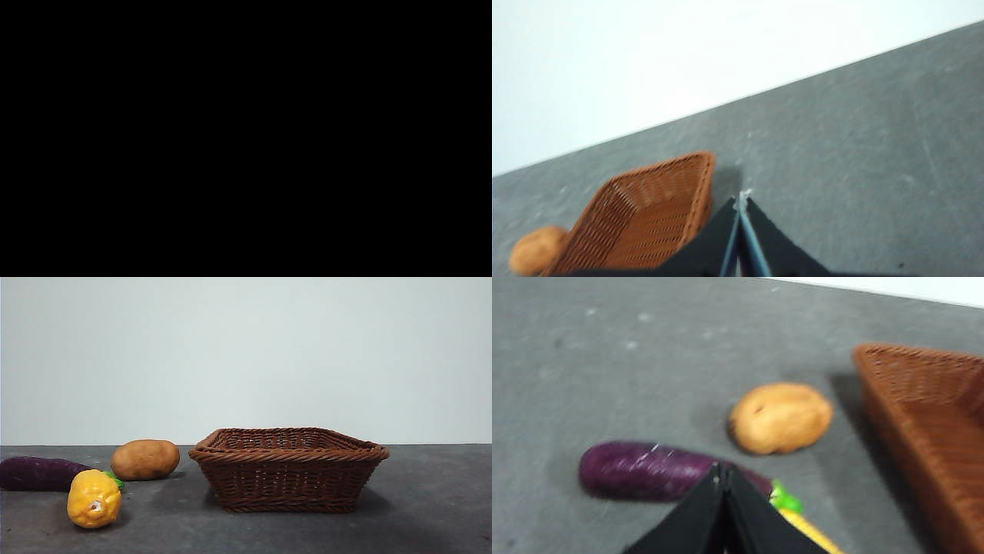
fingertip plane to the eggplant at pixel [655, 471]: 0.180 m
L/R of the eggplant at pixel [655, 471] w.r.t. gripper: left
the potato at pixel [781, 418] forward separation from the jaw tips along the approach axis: 0.257 m
